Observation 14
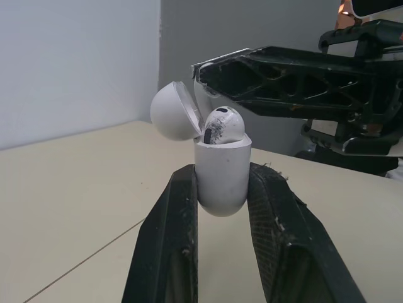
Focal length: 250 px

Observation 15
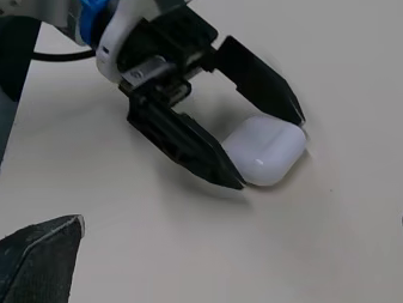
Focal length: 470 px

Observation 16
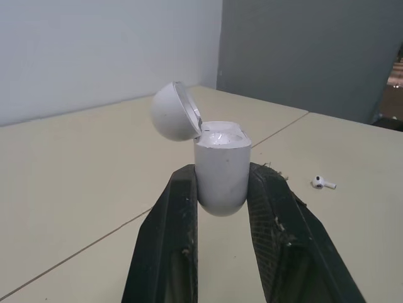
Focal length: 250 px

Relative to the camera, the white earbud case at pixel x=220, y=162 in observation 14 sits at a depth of 7.9 centimetres.
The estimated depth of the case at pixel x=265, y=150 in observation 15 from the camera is 27.5 centimetres.
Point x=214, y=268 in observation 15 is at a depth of 23.2 centimetres.
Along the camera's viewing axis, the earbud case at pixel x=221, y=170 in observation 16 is 8.1 centimetres out.
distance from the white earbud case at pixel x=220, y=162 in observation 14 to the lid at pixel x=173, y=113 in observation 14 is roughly 2.2 centimetres
